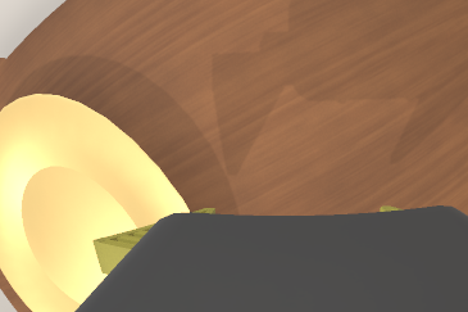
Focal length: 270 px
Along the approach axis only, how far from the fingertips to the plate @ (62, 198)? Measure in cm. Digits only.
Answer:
0.7
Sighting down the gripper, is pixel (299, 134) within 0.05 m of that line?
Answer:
Yes
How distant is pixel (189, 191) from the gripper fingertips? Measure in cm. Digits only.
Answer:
5.7
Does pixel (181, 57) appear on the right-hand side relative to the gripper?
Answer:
No
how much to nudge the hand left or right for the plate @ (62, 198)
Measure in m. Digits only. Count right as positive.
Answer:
-0.140
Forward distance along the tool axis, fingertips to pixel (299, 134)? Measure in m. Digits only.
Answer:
0.018
